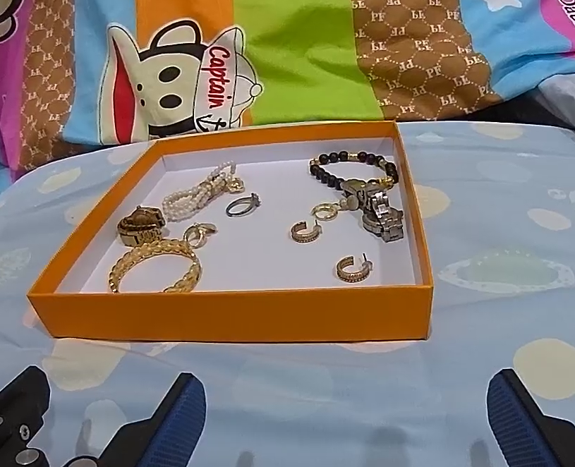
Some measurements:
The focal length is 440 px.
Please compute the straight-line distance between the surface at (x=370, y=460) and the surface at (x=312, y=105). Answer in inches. ~16.9 inches
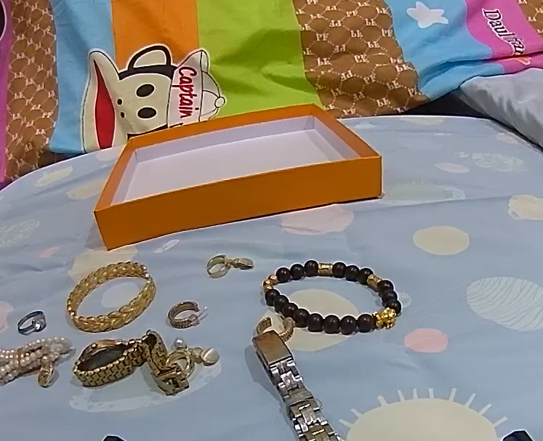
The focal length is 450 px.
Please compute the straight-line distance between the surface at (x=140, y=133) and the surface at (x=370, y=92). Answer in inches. ~12.7 inches
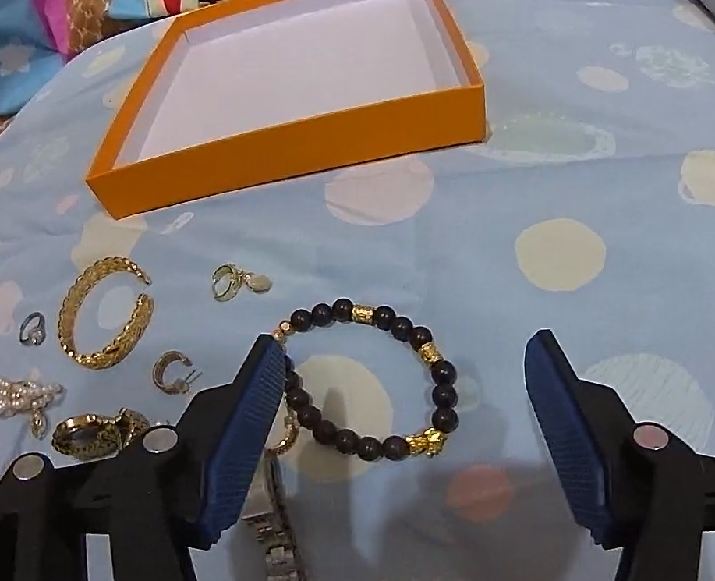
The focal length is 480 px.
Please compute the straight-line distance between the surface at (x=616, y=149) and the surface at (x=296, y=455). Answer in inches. ~7.4 inches
